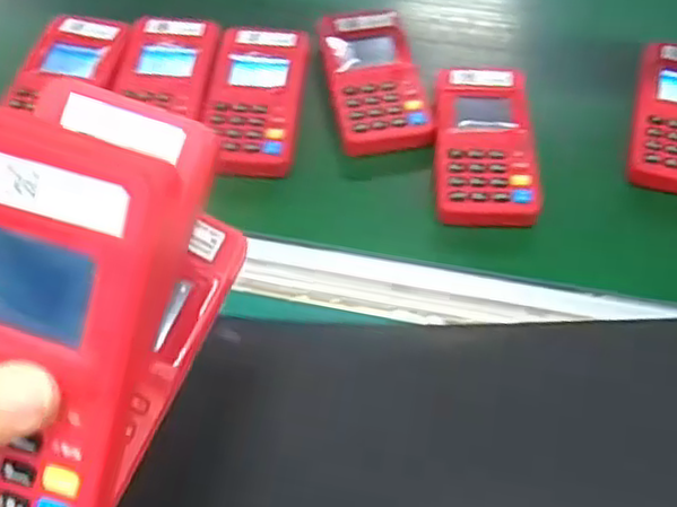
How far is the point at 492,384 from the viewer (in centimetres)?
38.5

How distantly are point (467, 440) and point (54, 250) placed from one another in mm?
243

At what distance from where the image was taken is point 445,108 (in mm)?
495

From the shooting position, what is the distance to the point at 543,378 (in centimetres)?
37.9

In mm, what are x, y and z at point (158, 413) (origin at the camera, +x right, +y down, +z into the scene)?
(-65, 58, 283)

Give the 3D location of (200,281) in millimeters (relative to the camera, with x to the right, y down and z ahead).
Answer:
(-53, 11, 296)

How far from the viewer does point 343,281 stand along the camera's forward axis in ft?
1.44

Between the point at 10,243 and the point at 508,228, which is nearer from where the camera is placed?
the point at 10,243

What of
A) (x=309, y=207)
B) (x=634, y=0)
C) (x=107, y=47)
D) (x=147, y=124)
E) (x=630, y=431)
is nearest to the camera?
(x=147, y=124)

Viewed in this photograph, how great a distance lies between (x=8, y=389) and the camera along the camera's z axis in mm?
207

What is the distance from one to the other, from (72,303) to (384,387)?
0.685ft

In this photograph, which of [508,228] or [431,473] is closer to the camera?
[431,473]

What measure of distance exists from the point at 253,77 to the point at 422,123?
11.9cm

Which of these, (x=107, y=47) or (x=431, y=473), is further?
(x=107, y=47)

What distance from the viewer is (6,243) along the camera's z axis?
0.21 meters

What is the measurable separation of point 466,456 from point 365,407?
0.06 metres

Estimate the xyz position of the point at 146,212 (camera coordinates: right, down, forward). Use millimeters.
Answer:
(-50, -11, 200)

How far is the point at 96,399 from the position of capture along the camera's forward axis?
215mm

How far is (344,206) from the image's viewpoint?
0.48 metres

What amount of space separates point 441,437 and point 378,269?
0.10m

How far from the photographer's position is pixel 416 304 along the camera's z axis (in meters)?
0.43

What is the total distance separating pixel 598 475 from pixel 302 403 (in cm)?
14.4

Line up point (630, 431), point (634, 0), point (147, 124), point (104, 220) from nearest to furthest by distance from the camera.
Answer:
point (104, 220) < point (147, 124) < point (630, 431) < point (634, 0)
